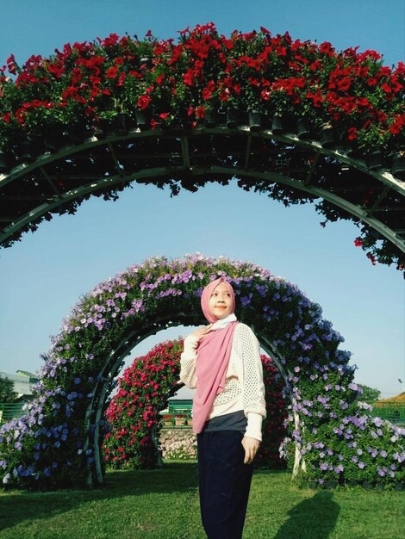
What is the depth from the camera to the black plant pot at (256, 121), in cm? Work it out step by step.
Edges: (255, 111), (255, 131)
Physical size across the line of sight ≈ 18.4 cm
Apparent size = 131 - 111 = 20 px
Focal length ≈ 460 px
Distance = focal length × physical size / apparent size = 460 × 18.4 / 20 = 423.2 cm
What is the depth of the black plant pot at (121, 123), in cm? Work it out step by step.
Edges: (122, 112), (122, 135)
Physical size across the line of sight ≈ 20.7 cm
Apparent size = 135 - 112 = 23 px
Distance = focal length × physical size / apparent size = 460 × 20.7 / 23 = 414.0 cm
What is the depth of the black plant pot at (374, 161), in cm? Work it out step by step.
Edges: (374, 150), (374, 170)
Physical size across the line of sight ≈ 17.2 cm
Apparent size = 170 - 150 = 20 px
Distance = focal length × physical size / apparent size = 460 × 17.2 / 20 = 395.6 cm
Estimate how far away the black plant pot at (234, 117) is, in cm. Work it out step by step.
Edges: (233, 106), (233, 128)
Physical size across the line of sight ≈ 19.5 cm
Apparent size = 128 - 106 = 22 px
Distance = focal length × physical size / apparent size = 460 × 19.5 / 22 = 407.7 cm
